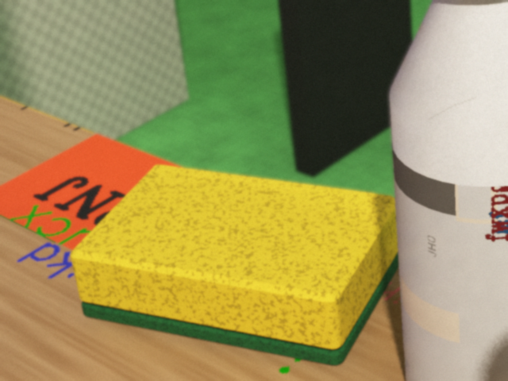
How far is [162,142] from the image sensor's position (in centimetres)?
188.9

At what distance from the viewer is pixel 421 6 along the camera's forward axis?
7.340 feet

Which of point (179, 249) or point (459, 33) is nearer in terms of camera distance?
point (459, 33)

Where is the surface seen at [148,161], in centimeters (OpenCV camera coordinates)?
(-4.8, -1.3, 54.6)

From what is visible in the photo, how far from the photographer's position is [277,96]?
78.08 inches

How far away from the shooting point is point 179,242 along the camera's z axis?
1.413 feet

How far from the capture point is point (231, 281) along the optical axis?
408 mm

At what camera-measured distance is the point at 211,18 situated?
2.299 m

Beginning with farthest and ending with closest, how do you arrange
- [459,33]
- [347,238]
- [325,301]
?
[347,238] > [325,301] > [459,33]

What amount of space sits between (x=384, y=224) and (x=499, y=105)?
121mm

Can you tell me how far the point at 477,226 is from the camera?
33.1 cm

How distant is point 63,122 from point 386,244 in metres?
0.215

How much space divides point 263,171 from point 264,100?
231 mm

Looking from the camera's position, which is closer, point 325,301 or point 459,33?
point 459,33

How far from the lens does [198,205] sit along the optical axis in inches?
17.77

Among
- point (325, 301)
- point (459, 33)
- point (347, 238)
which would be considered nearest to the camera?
point (459, 33)

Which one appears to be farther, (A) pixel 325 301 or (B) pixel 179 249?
(B) pixel 179 249

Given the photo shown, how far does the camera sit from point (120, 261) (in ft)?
1.398

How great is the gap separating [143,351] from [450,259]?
133mm

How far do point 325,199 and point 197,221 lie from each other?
4.7cm

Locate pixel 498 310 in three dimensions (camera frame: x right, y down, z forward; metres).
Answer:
(0.069, 0.034, 0.344)

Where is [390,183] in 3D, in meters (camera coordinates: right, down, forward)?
(0.191, -0.009, 1.707)

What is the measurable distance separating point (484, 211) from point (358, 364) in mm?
99
